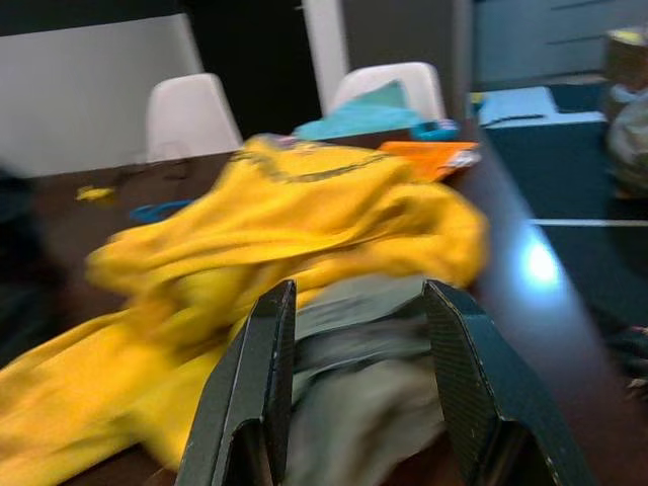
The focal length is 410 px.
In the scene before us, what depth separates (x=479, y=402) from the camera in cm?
7.4

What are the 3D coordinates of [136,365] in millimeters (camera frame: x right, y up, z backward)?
(-139, -95, -312)

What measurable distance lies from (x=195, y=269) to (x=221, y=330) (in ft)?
0.156

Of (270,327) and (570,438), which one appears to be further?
(270,327)

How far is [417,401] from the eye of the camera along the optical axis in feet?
0.644

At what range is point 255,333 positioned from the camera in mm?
87

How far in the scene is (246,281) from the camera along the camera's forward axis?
300 mm

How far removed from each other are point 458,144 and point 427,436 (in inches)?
19.09

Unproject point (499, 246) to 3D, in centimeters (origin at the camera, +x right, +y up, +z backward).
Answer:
(16.0, -0.7, -37.0)

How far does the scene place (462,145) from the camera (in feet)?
1.956

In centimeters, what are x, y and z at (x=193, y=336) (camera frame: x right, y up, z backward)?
(-9.0, -6.9, -29.3)

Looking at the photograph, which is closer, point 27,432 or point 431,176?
point 27,432

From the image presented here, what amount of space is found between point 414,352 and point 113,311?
31.6 centimetres

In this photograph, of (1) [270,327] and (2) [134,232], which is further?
(2) [134,232]

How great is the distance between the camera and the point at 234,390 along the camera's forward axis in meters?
0.074

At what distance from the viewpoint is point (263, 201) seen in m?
0.333

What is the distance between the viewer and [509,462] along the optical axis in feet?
0.228

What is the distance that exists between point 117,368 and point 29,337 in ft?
0.318

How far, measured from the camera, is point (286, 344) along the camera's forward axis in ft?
0.300

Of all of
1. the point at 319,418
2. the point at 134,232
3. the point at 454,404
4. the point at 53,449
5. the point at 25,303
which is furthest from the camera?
the point at 25,303

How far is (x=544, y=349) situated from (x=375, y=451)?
140 mm

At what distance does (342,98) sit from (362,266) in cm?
94.1

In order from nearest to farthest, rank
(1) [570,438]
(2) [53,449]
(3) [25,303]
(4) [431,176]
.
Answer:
(1) [570,438] < (2) [53,449] < (3) [25,303] < (4) [431,176]
